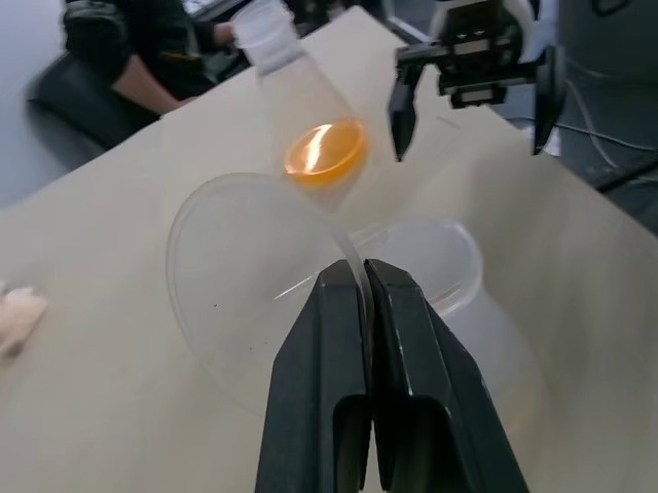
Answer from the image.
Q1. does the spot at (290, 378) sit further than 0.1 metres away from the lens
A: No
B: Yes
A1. A

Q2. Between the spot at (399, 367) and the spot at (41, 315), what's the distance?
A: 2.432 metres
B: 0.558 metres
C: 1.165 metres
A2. B

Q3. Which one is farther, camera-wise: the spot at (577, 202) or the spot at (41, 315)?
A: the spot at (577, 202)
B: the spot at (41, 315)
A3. B

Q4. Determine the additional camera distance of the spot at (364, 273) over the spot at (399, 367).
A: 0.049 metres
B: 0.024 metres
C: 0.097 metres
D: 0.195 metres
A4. B

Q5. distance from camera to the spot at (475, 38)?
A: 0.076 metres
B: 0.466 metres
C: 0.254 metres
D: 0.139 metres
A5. C

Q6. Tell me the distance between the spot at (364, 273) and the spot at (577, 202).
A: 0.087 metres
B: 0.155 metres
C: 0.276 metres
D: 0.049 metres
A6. C

